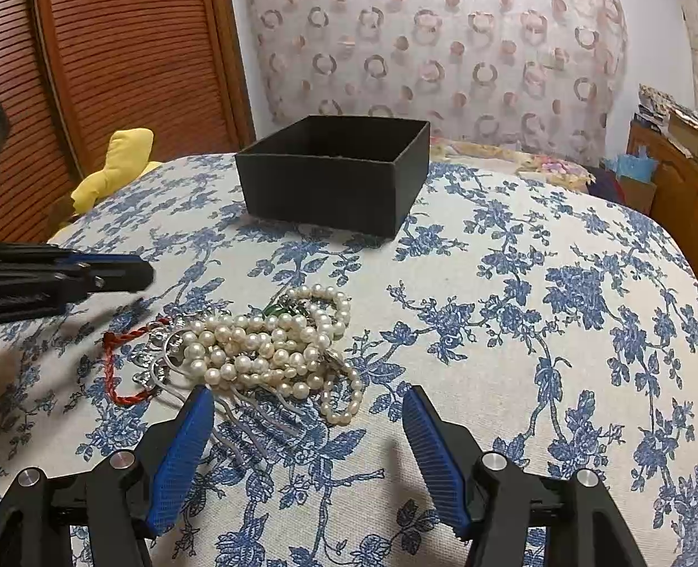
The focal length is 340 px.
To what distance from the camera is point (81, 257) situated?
0.517 feet

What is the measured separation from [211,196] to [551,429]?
1.130ft

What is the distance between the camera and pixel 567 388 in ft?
0.46

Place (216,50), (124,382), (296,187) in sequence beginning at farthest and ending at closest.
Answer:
(216,50) → (296,187) → (124,382)

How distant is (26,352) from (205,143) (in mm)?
1188

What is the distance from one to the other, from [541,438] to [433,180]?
258 mm

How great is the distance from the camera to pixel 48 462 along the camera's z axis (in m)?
0.11

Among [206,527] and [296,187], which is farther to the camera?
[296,187]

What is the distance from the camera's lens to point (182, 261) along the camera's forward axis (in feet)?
0.78

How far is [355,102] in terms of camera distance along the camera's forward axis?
1.96 meters

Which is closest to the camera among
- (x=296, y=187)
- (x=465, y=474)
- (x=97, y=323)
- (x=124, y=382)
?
(x=465, y=474)

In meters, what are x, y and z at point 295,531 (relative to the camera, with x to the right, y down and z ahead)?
(-0.017, 0.090, 0.100)

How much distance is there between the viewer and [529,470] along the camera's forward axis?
0.367 feet

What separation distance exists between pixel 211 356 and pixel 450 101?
2.09 m

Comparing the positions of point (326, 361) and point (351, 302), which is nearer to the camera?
point (326, 361)

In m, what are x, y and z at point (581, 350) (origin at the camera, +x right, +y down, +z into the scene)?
(0.129, 0.034, 0.156)

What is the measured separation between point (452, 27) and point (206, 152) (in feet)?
4.99

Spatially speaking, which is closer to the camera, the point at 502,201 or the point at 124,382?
the point at 124,382

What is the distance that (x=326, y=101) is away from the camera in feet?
6.59

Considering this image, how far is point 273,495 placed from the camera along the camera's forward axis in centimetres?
11.1

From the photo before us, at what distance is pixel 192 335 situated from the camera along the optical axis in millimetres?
154

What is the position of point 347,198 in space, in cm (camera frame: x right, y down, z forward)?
(0.0, -5.9, 23.4)

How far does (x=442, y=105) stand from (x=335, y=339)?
2.05 metres
